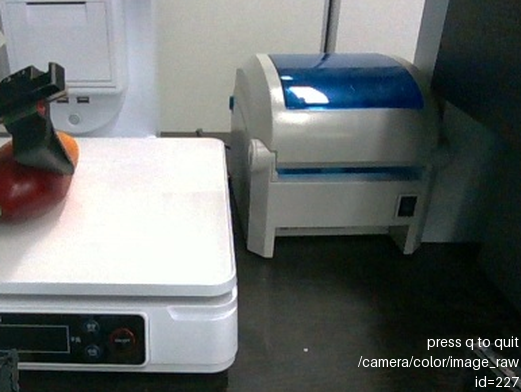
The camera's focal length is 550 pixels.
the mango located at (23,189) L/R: Left
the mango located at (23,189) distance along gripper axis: 253 mm
